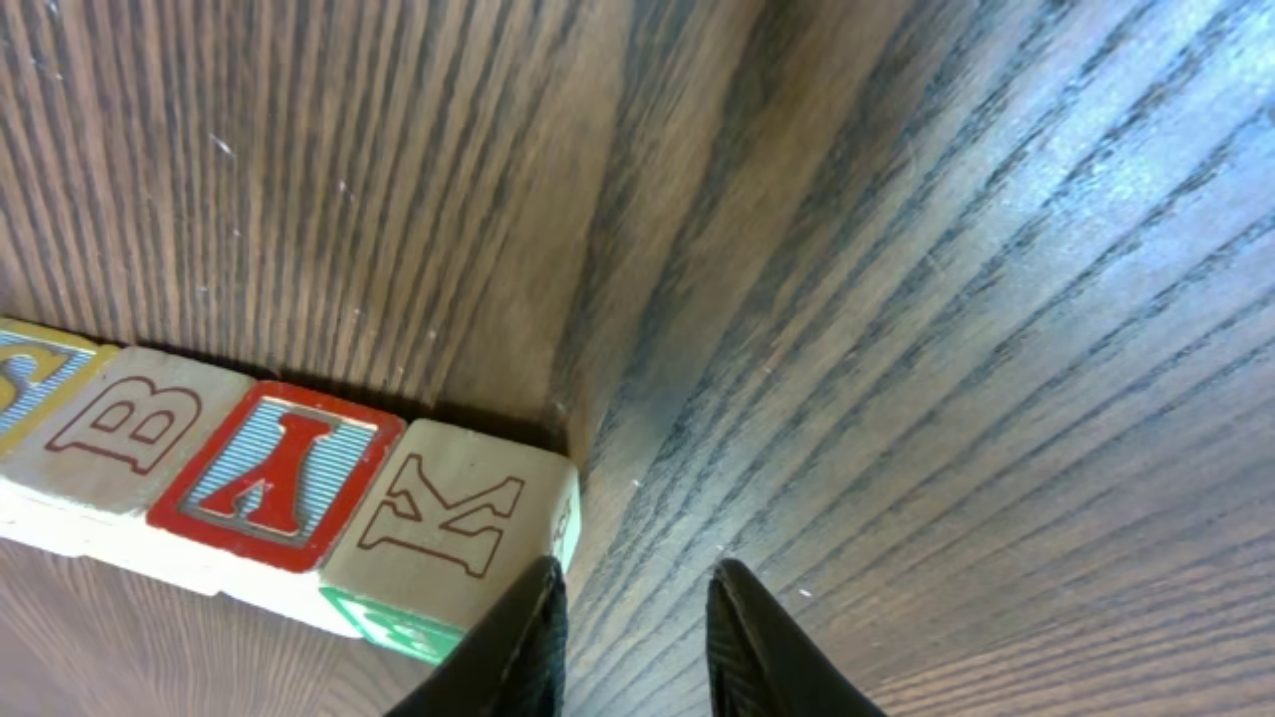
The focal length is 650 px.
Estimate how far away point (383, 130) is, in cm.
8.0
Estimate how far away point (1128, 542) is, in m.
0.100
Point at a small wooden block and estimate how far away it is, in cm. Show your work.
Location: (94, 465)
Edge pixels: (104, 560), (160, 353)
Apparent span = √((160 − 104)² + (560 − 353)²) = 214 px
Real span ≈ 3.8 cm
Distance from the camera = focal length × real span ÷ apparent span = 650 × 3.8 ÷ 214 = 11.5 cm
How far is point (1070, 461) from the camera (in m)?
0.091
